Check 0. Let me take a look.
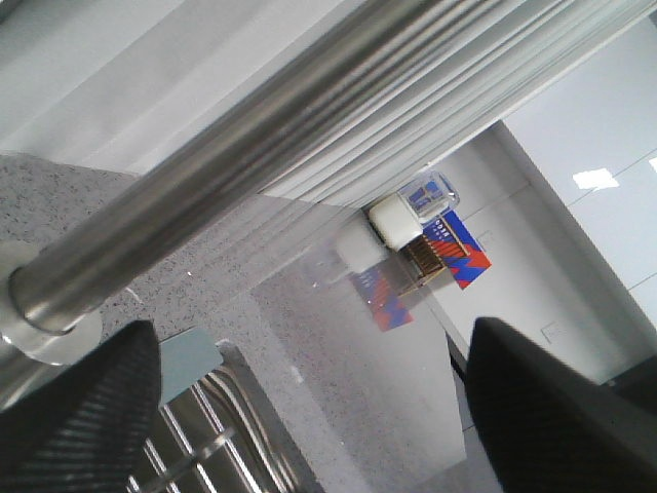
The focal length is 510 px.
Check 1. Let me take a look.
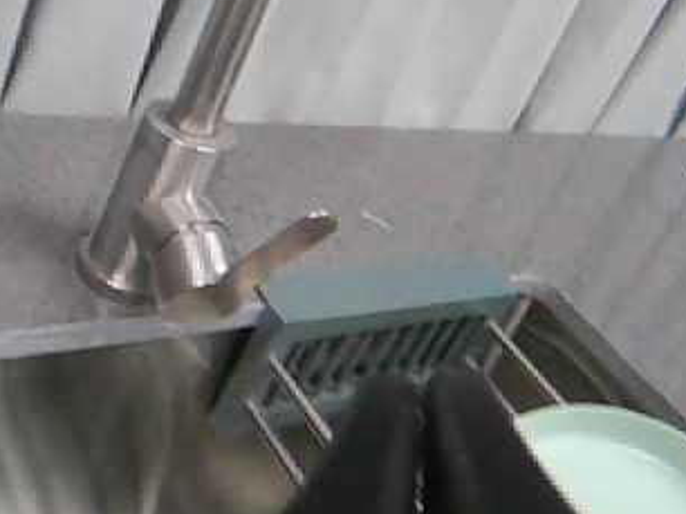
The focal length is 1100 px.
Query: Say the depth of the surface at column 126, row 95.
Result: approximately 0.670 m
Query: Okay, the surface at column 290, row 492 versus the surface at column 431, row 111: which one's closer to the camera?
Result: the surface at column 290, row 492
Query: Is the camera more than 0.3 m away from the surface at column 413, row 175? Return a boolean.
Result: true
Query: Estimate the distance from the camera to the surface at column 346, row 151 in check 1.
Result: approximately 0.782 m
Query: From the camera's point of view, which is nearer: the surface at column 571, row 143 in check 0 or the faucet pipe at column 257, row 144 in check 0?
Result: the faucet pipe at column 257, row 144 in check 0
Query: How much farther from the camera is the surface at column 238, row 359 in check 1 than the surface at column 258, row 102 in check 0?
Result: 0.463 m
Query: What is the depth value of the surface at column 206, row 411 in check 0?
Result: approximately 0.393 m
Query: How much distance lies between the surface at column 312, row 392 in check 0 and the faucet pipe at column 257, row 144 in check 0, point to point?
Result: approximately 0.503 m
